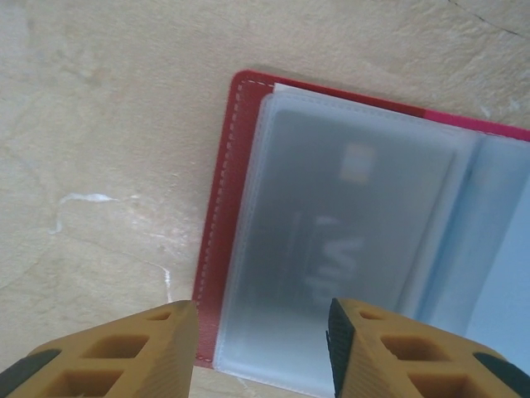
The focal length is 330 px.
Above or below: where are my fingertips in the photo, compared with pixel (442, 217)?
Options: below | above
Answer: below
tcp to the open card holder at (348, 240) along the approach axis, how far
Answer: 0.6 inches
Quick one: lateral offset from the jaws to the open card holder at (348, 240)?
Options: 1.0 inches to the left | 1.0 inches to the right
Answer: 1.0 inches to the right
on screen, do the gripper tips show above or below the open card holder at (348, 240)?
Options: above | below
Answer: below
